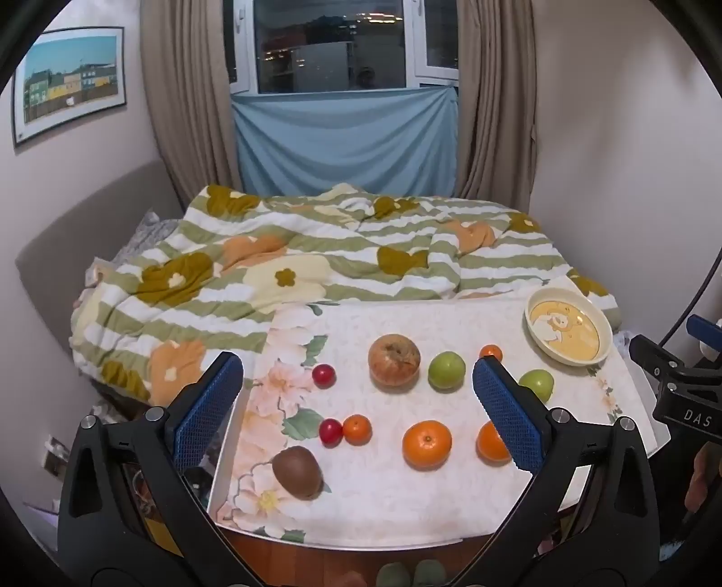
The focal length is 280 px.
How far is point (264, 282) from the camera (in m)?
0.83
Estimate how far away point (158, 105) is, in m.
1.03
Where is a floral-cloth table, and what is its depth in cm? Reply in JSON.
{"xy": [384, 497], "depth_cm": 24.3}
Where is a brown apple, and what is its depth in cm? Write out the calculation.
Pixel: (394, 360)
Edge pixels: (367, 362), (420, 362)
Size in pixels = 420 - 367 = 53 px
True size ≈ 6.9 cm
Distance = focal length × true size / size in pixels = 280 × 6.9 / 53 = 36.5 cm
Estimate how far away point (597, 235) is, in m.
0.83
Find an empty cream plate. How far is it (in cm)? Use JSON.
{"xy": [567, 332], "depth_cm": 40.4}
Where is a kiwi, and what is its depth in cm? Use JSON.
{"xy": [297, 472], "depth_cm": 23.8}
